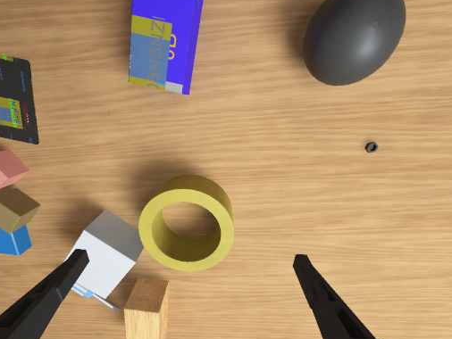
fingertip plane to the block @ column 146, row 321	9 cm.
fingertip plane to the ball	10 cm.
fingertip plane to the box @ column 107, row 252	10 cm.
